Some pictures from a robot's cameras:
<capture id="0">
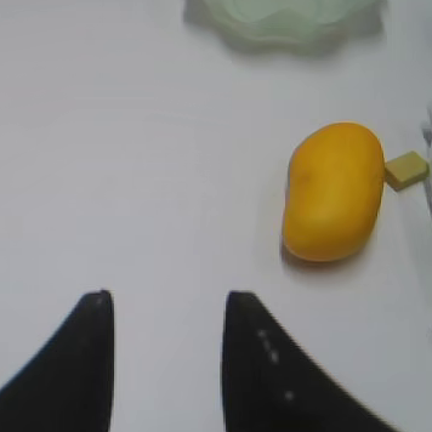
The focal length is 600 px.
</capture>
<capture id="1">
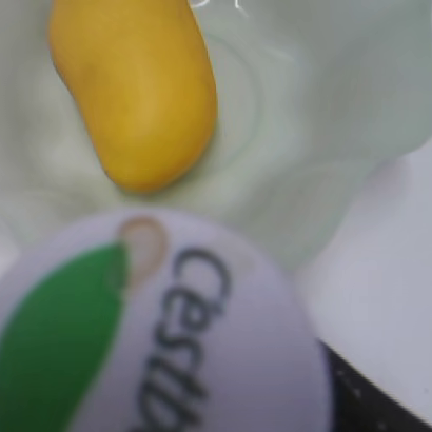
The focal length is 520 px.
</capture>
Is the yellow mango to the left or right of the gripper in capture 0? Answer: Right
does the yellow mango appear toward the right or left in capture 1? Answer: Left
